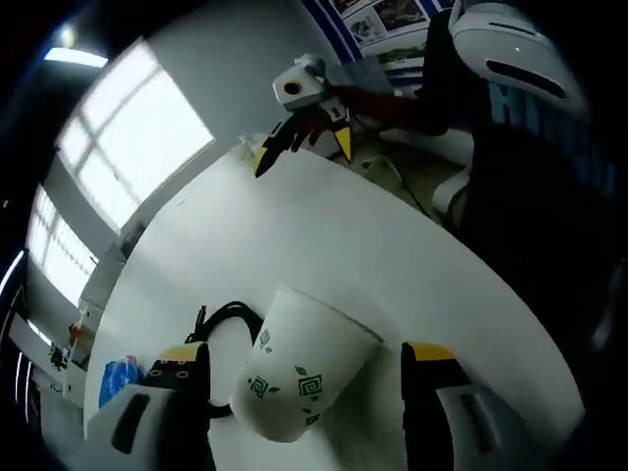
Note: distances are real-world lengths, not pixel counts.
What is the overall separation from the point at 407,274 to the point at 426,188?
1375mm

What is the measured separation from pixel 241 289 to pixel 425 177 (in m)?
1.547

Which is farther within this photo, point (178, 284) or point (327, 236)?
point (178, 284)

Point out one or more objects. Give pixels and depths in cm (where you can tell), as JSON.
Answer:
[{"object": "cable", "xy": [251, 318]}, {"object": "white table", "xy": [324, 235], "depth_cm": 23.9}, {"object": "white paper cup", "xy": [300, 368], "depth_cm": 8.7}]

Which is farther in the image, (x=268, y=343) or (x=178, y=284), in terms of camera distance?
(x=178, y=284)

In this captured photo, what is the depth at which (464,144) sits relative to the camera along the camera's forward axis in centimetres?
102.0

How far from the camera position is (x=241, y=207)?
0.414 meters

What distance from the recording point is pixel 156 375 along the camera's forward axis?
6.1 centimetres

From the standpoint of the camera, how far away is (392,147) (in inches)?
70.08

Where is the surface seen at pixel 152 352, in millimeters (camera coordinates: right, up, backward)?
(-263, -172, -240)

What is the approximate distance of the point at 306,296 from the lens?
10.1cm

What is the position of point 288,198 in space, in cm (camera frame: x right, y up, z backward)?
(-3.5, 8.5, -34.0)

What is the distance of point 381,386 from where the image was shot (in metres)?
0.113

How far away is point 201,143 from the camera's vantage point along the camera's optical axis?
172.0cm

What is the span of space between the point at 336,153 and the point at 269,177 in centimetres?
194.0

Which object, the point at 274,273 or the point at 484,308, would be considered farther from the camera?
the point at 274,273

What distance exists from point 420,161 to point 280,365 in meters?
1.833

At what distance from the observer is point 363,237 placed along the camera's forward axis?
0.210 metres
